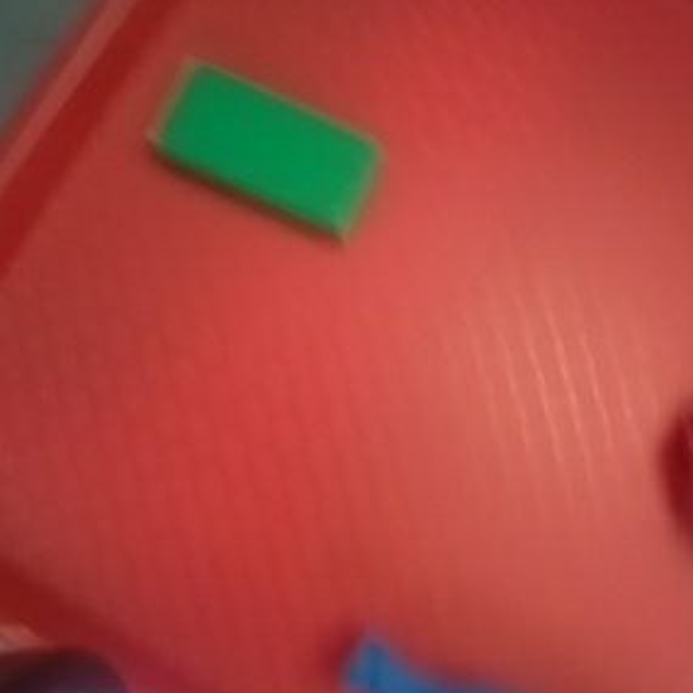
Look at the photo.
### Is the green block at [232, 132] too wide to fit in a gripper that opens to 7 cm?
No.

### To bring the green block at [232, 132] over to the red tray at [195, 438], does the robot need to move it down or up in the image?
Down.

